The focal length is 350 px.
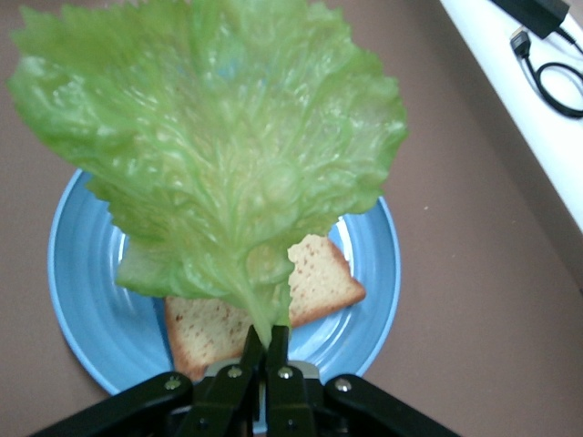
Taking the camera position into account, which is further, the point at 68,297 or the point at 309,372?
the point at 68,297

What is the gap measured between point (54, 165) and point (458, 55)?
405 millimetres

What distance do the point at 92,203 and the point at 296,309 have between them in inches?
5.10

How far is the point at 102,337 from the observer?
0.174 m

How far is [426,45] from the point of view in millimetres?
380

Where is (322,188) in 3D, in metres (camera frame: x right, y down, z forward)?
(0.011, -0.012, 0.128)

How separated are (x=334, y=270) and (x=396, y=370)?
0.080 metres

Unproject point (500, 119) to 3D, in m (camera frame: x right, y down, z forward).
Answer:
(0.218, -0.106, 0.369)

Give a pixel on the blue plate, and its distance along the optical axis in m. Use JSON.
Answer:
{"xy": [82, 300], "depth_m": 0.177}

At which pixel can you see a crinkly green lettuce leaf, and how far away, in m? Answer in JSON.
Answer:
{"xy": [210, 155], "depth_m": 0.124}

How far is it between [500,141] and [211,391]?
365 millimetres

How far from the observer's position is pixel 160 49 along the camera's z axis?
11.5cm

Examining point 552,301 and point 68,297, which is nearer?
point 68,297

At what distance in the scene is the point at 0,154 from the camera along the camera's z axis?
0.209 m

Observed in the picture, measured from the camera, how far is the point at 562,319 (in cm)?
28.9

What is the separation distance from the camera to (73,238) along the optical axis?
185mm

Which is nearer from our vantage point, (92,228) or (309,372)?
(309,372)

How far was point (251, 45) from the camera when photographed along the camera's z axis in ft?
0.399

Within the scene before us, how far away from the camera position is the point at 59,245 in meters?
0.180
